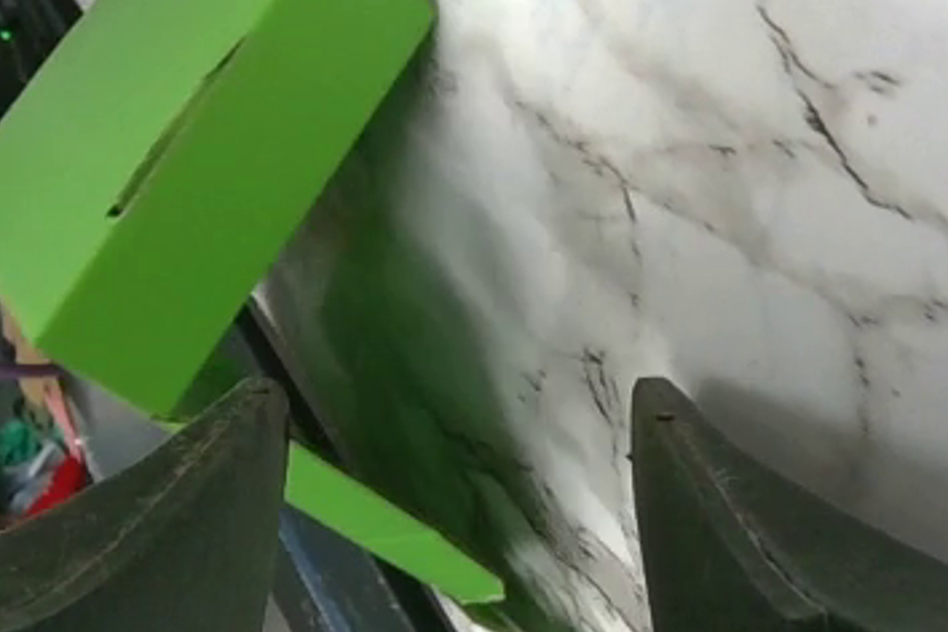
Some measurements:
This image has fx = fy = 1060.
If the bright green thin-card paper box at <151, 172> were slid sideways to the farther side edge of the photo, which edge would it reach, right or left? Right.
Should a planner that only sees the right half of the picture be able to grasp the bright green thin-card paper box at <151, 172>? No.
